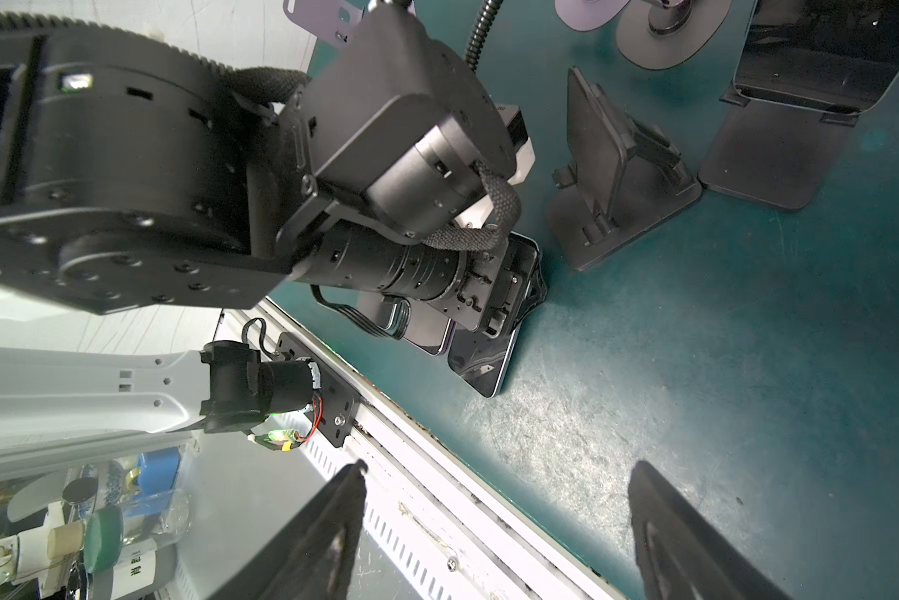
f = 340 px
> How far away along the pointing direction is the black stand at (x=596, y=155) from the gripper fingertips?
Still 154 millimetres.
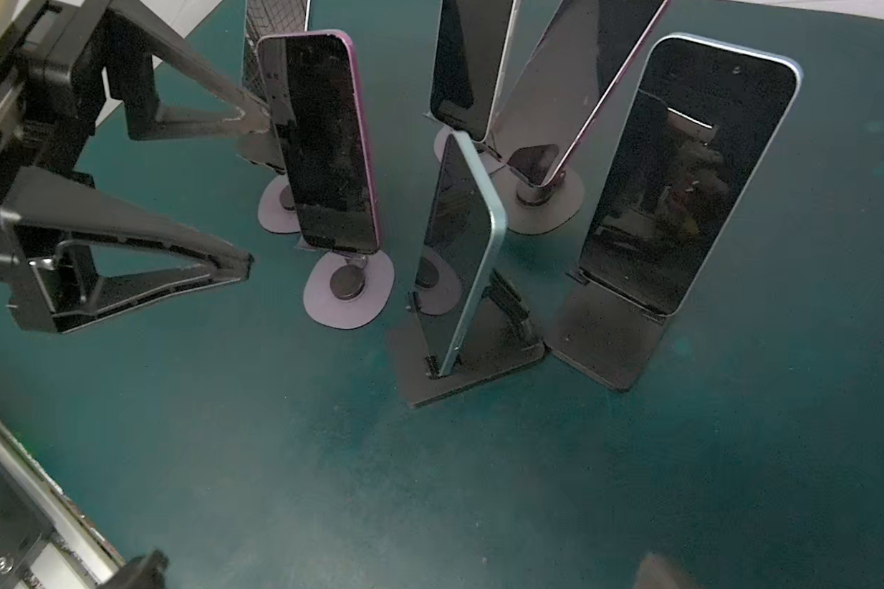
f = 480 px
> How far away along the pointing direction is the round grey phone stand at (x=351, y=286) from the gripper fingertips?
Still 333 millimetres.
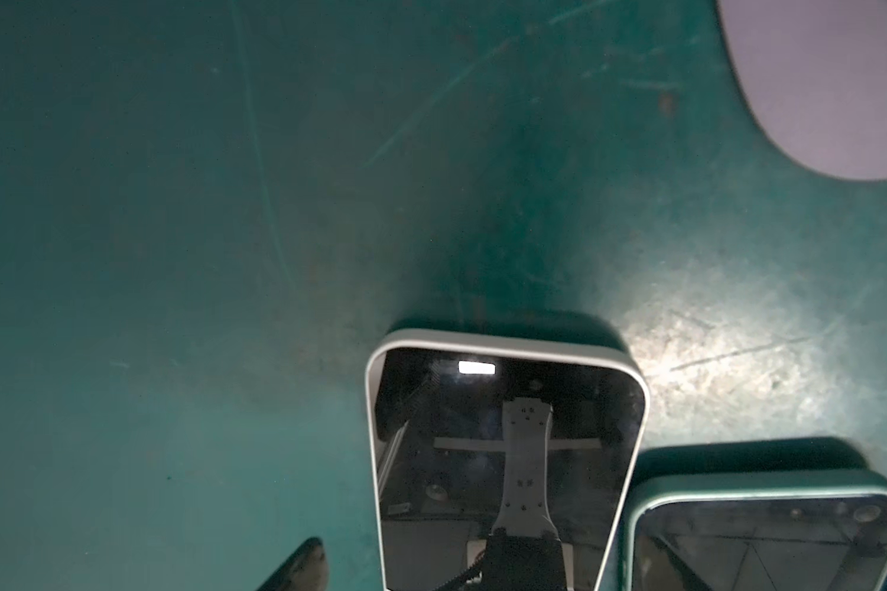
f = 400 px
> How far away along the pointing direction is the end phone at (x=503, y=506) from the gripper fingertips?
Still 25 millimetres.
